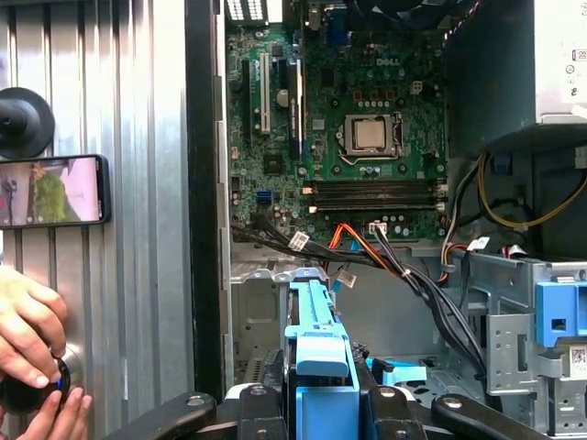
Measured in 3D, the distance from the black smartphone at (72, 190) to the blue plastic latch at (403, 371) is 15.4 inches.
